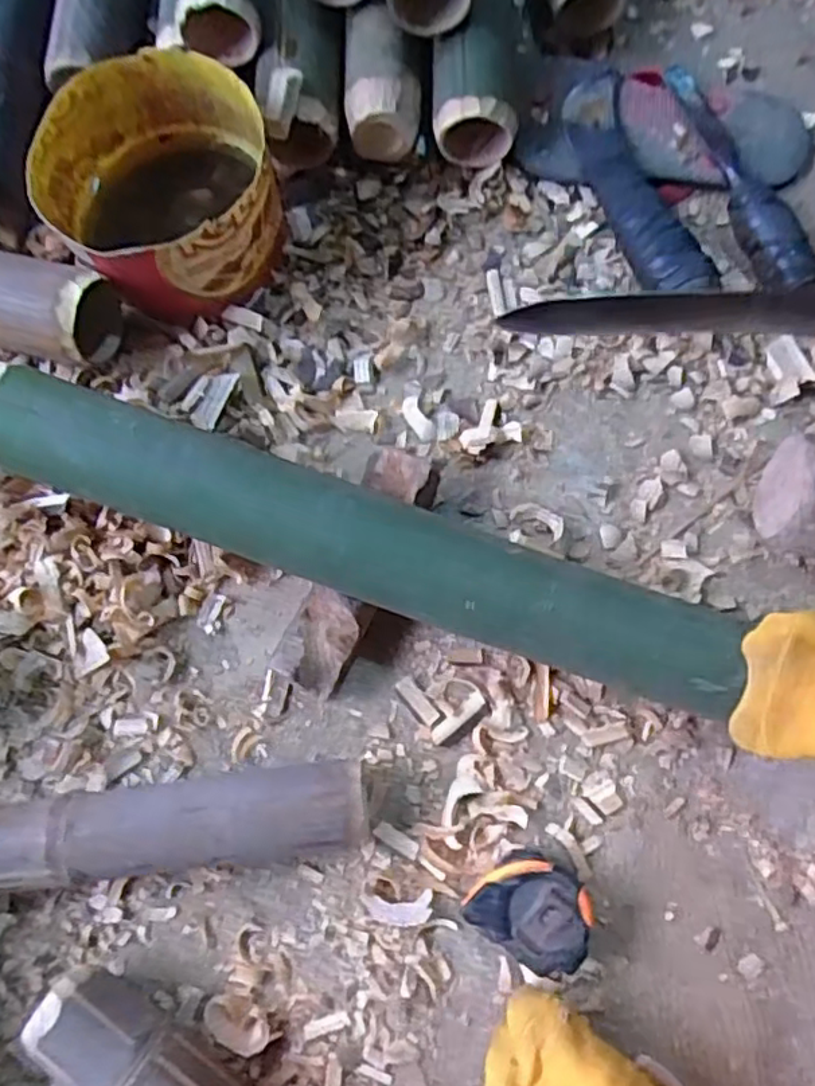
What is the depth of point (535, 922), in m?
0.438
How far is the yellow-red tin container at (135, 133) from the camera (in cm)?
53.9
